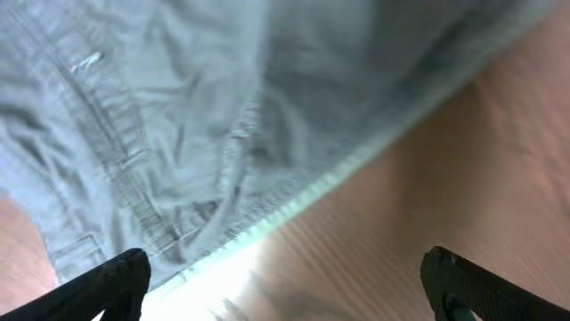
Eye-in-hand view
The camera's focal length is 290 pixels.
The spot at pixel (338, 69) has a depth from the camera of 19.5 cm.
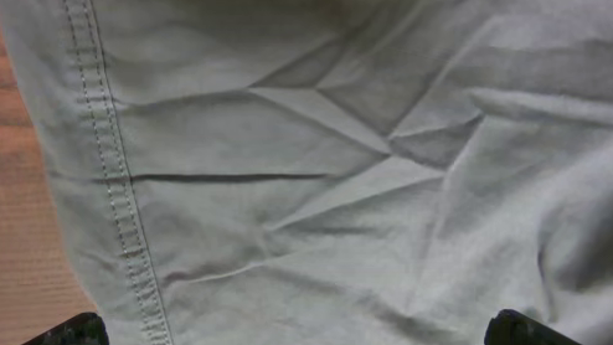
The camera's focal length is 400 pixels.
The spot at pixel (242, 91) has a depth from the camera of 17.6 cm.
